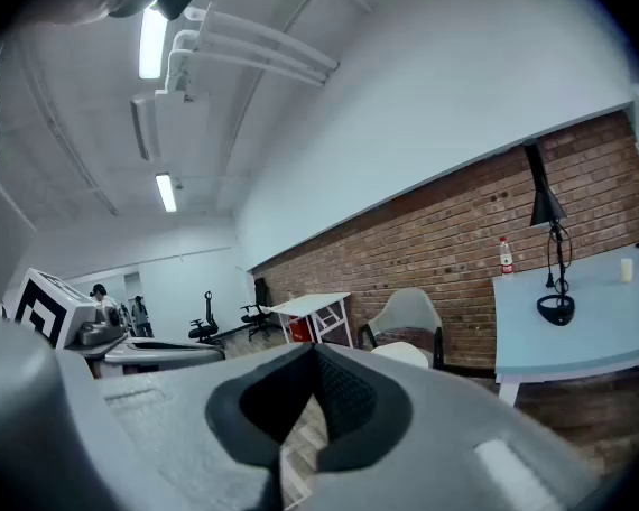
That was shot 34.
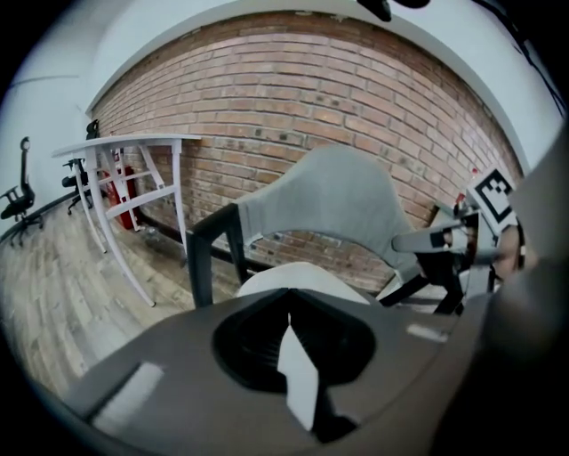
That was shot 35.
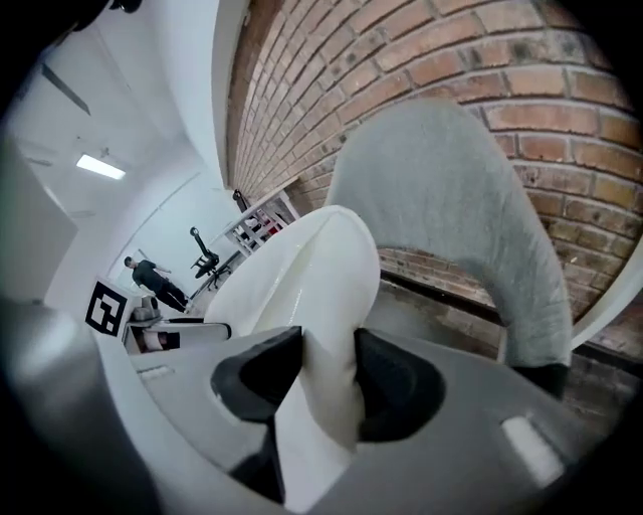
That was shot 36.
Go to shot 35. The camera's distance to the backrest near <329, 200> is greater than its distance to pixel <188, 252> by 0.23m.
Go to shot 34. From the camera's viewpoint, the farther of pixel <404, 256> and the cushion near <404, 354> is pixel <404, 256>.
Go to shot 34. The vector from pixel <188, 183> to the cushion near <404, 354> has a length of 3.96m.
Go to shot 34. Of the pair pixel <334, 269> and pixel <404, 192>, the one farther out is pixel <334, 269>.
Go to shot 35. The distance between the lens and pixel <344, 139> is 0.44m.
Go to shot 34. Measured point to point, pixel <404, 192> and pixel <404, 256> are 0.47m apart.
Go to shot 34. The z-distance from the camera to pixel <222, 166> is 2.51m.
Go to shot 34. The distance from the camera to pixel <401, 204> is 1.16m.
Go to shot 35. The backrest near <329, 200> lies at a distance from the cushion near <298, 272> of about 0.22m.
